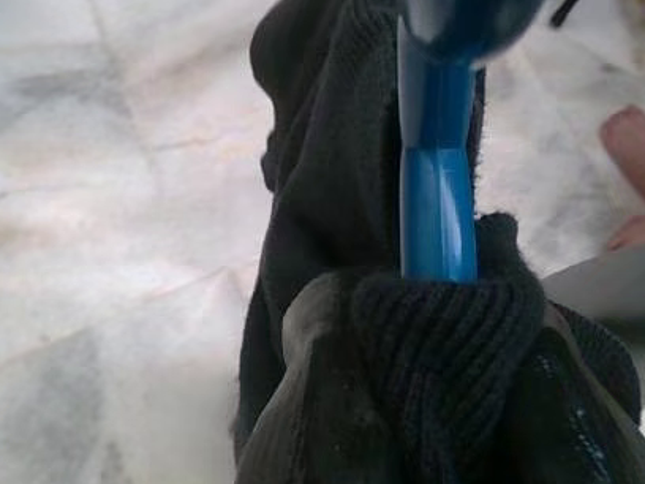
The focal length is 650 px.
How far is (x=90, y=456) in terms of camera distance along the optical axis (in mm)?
708

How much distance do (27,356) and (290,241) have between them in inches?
27.49

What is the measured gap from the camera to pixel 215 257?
82.2 centimetres

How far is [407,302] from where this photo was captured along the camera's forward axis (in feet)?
0.214

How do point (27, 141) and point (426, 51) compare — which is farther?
point (27, 141)

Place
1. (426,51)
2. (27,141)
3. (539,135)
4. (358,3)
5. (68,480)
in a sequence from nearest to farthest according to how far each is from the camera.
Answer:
1. (426,51)
2. (358,3)
3. (68,480)
4. (27,141)
5. (539,135)

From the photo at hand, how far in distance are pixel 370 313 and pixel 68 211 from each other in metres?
0.805

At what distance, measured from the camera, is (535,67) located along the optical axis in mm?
1046

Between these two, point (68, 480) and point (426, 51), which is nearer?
point (426, 51)

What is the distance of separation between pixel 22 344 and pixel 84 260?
0.381 ft

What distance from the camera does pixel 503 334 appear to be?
2.50 inches

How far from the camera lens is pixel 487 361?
0.205 feet

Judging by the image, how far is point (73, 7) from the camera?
36.35 inches

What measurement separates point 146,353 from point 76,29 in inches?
18.62

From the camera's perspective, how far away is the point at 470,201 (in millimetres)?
75

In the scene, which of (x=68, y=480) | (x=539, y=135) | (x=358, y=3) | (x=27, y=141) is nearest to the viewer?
(x=358, y=3)

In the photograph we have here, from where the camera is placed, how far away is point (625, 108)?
1.002 meters

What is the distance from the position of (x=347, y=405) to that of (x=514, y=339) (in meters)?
0.018

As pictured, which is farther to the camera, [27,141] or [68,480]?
[27,141]

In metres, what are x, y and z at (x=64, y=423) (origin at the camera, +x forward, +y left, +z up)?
(0.713, 0.280, -0.197)

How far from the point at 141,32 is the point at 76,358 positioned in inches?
18.52

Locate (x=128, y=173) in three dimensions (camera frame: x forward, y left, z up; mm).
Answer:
(841, 248, 89)

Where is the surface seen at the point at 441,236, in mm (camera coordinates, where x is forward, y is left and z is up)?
(72, -14, 1)
